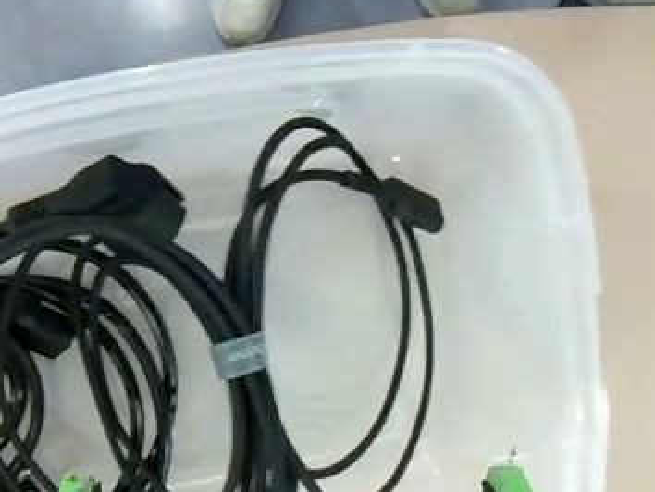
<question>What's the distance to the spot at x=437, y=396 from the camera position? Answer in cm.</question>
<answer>32.7</answer>
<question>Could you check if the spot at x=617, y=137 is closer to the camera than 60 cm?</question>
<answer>Yes</answer>
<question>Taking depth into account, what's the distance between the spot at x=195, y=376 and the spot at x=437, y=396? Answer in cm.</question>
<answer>12.0</answer>
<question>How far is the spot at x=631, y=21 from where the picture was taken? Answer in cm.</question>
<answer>33.7</answer>
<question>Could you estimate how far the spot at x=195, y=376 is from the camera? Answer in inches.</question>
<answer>11.7</answer>
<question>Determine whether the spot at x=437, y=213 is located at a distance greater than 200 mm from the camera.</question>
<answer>Yes</answer>
